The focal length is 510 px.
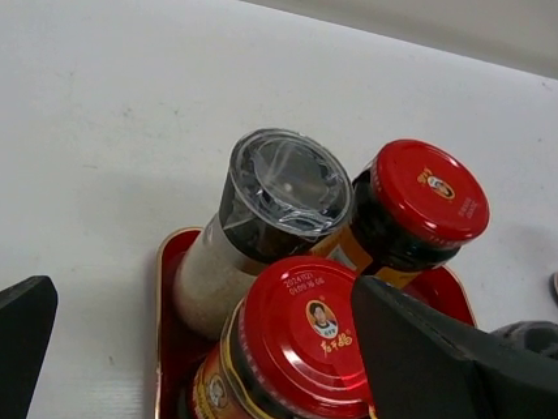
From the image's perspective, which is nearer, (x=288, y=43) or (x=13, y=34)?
(x=13, y=34)

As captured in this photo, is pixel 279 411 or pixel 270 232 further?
pixel 270 232

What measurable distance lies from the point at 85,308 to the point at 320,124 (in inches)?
11.46

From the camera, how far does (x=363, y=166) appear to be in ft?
1.598

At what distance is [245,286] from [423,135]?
35.2 centimetres

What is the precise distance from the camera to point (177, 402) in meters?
0.270

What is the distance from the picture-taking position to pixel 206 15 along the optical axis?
54.1 centimetres

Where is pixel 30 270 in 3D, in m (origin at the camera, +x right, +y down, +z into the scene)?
(-0.155, 0.038, 0.300)

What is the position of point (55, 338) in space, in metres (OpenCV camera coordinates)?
(-0.131, 0.076, 0.282)

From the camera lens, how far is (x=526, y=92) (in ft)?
2.324

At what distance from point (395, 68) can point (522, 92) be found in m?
0.199

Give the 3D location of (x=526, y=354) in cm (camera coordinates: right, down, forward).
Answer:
(4.2, 2.5, 9.1)

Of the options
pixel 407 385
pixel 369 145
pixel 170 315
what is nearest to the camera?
pixel 407 385

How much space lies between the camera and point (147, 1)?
0.514 meters

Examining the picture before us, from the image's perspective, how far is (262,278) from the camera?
19.7 cm

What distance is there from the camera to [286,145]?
250mm

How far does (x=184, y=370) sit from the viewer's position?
294 mm

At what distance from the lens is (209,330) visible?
30.3cm

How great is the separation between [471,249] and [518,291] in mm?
52

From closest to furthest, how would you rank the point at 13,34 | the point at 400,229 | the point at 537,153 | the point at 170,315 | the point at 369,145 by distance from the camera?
1. the point at 400,229
2. the point at 170,315
3. the point at 13,34
4. the point at 369,145
5. the point at 537,153

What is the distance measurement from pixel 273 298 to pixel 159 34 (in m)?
0.379

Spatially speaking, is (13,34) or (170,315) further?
(13,34)

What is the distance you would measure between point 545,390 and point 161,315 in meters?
0.258
